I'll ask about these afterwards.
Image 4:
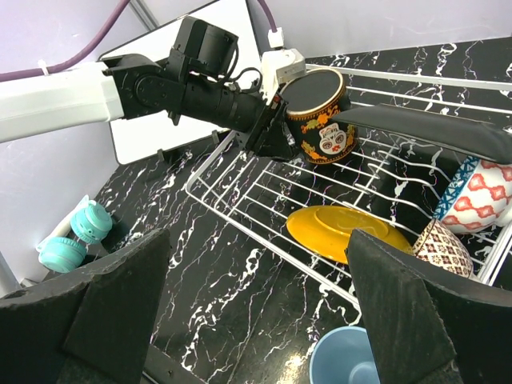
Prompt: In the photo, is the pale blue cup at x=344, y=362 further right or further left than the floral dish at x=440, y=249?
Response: left

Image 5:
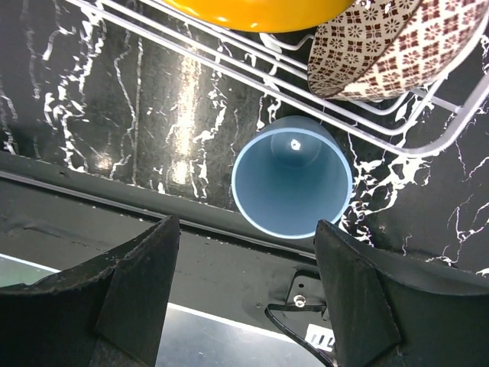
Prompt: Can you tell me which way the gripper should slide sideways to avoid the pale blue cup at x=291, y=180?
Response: left

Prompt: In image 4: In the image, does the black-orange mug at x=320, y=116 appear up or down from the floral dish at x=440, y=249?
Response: up

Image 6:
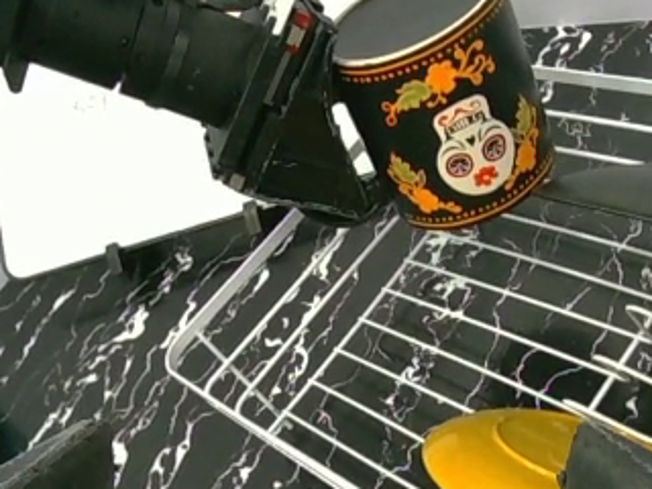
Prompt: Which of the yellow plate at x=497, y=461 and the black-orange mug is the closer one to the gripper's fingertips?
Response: the yellow plate

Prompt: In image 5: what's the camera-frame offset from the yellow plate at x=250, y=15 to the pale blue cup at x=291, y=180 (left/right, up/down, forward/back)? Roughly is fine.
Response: 2 inches right, 3 inches down, 5 inches forward

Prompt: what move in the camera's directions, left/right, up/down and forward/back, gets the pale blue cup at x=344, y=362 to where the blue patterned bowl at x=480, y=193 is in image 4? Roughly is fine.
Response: 5 inches right, 7 inches up, 1 inch back

